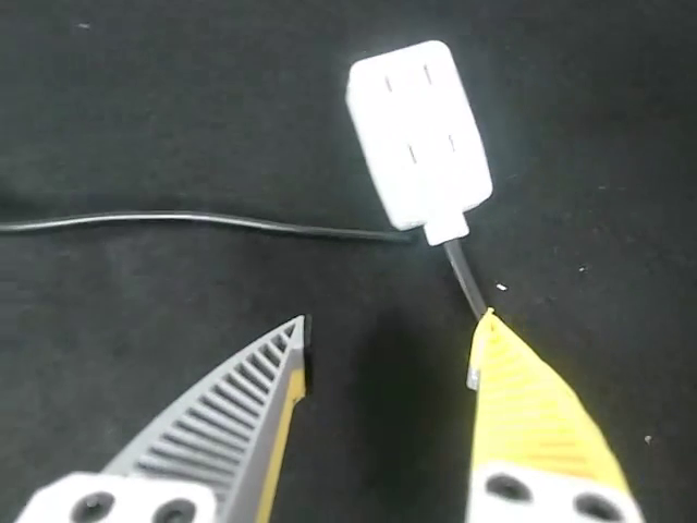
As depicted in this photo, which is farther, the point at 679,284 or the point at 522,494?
the point at 679,284

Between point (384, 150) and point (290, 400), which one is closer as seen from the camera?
point (290, 400)

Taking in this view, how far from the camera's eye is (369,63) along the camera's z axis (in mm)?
137

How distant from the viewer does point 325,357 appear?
14.3 centimetres

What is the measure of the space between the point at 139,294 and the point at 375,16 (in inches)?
4.65

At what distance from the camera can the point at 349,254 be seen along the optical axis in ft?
0.493

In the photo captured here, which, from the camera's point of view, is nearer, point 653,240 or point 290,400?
point 290,400

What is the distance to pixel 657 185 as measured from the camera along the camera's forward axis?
0.506 feet

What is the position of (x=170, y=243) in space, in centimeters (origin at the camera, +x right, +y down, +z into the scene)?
(-5.1, -0.3, 15.1)

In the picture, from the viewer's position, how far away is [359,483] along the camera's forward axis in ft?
0.446

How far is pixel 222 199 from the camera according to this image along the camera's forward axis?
0.154 meters

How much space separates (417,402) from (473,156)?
2.76 inches

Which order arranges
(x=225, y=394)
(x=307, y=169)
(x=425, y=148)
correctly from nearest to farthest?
(x=225, y=394) < (x=425, y=148) < (x=307, y=169)

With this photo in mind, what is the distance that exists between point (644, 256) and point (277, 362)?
115mm

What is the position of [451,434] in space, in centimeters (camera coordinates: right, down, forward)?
(3.2, 5.0, 13.9)

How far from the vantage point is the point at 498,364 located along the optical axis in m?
0.113

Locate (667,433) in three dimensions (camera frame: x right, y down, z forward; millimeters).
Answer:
(92, 50, 138)

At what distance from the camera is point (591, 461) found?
81 mm

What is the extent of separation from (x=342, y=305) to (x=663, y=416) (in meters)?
0.096

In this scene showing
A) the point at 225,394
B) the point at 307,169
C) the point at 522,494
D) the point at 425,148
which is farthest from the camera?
the point at 307,169

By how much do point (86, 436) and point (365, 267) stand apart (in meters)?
0.092

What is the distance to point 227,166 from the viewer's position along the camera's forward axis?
0.157 meters

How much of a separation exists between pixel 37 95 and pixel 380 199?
11.7 centimetres
